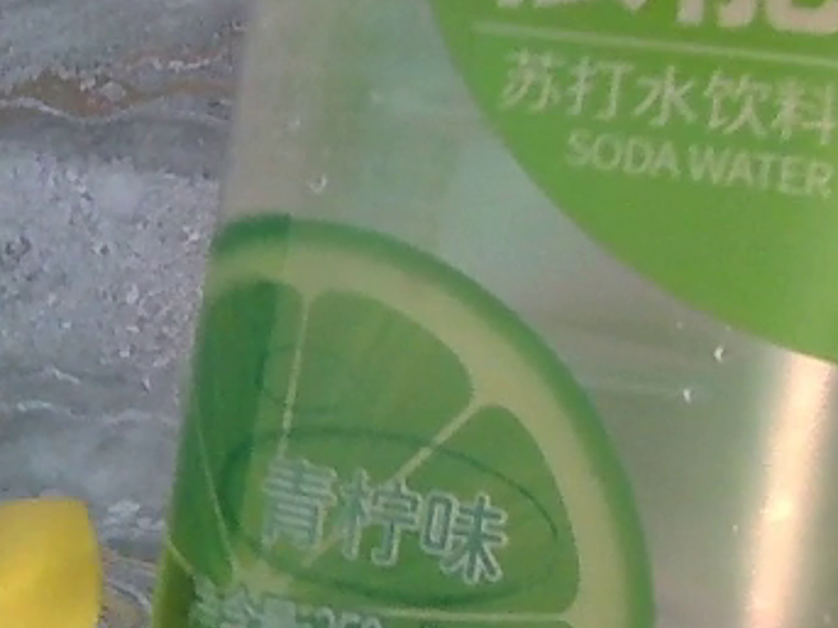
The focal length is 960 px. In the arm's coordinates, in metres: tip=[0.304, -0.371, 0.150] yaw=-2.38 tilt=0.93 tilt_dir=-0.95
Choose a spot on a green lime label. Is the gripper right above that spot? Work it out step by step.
Green lime label: pixel (553, 416)
Where the gripper would land: (504, 555)
Offset right in the picture ≈ -0.003 m
Offset up in the picture ≈ 0.004 m
Picture right, in the arm's axes = (cos(yaw), sin(yaw)) = (cos(-2.38), sin(-2.38)) = (-0.724, -0.690)
Picture up, in the arm's axes = (-sin(yaw), cos(yaw)) = (0.690, -0.724)
Move = offset right × picture right + offset up × picture up = -0.003 × (-0.724, -0.690) + 0.004 × (0.690, -0.724) = (0.005, -0.001) m
Goal = tip + move = (0.304, -0.371) + (0.005, -0.001) = (0.309, -0.372) m
Distance to move = √(0.005² + (-0.001)²) = 0.005 m
Lined up (within 0.02 m)? 0.005 < 0.02, so yes
